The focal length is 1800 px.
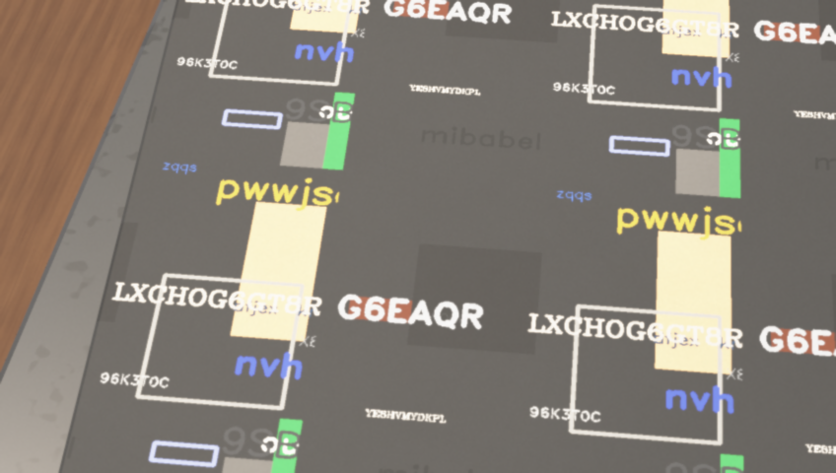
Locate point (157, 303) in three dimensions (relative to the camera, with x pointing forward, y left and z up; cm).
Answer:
(34.7, 5.0, -1.3)

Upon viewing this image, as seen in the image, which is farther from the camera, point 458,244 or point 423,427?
point 458,244

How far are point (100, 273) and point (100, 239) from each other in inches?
0.40

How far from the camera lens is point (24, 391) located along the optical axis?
0.41 m

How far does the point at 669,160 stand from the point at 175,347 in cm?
10.7

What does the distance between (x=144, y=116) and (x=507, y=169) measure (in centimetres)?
12.9

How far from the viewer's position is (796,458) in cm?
32.5

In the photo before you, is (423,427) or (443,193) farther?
(443,193)

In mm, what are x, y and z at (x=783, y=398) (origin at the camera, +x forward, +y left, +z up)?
(333, -68, -30)

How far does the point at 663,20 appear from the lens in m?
0.39

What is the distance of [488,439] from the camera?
1.077 feet

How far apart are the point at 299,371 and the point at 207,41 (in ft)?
0.29

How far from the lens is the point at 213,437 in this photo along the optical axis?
32.9 cm

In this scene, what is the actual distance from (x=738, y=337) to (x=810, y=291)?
0.060 ft

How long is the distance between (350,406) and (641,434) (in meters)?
0.05

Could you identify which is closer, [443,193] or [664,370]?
[664,370]

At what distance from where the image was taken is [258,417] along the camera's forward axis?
13.05 inches

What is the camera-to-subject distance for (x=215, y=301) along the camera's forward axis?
13.68 inches

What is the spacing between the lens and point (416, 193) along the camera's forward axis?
1.191 ft

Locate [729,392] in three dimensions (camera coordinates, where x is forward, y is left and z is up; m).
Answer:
(0.334, -0.058, -0.029)

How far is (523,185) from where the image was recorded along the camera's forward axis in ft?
1.19
